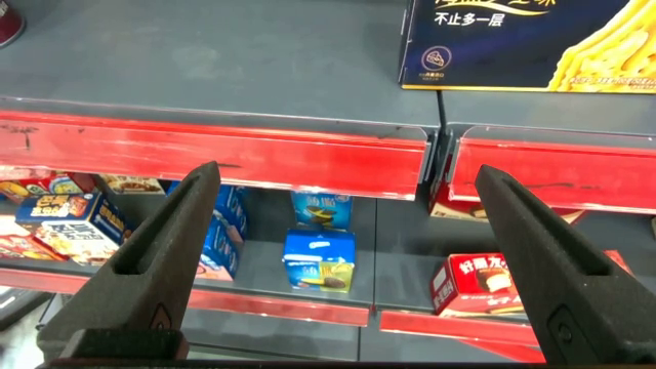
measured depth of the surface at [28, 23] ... 27.9cm
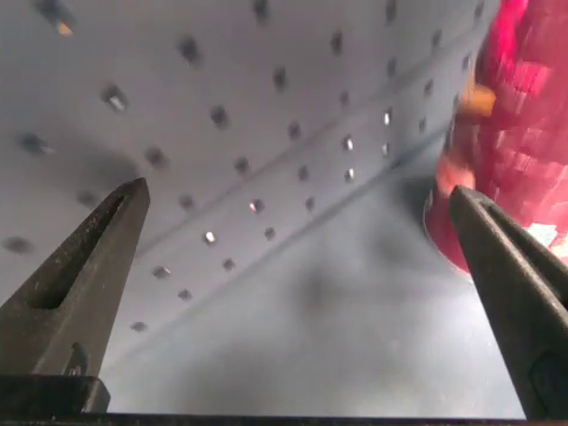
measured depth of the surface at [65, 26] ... 8.4cm
